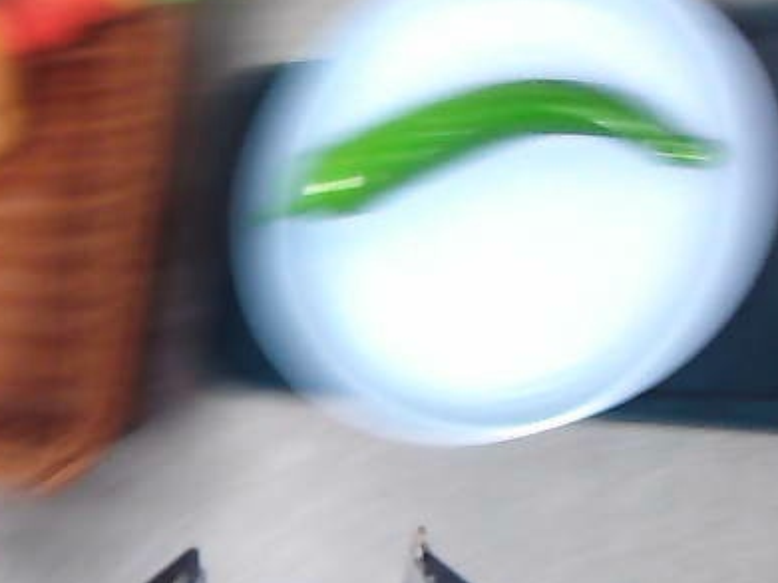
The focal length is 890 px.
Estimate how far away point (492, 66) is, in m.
0.374
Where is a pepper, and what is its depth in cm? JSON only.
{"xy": [381, 158], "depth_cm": 37.1}
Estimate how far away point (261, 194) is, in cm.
42.7
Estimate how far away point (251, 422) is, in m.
0.413
